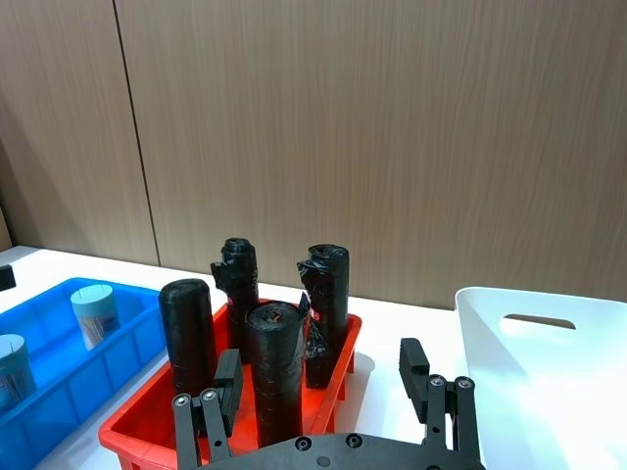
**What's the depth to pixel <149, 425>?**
About 36 cm

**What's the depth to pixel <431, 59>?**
About 49 cm

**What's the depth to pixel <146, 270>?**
About 75 cm

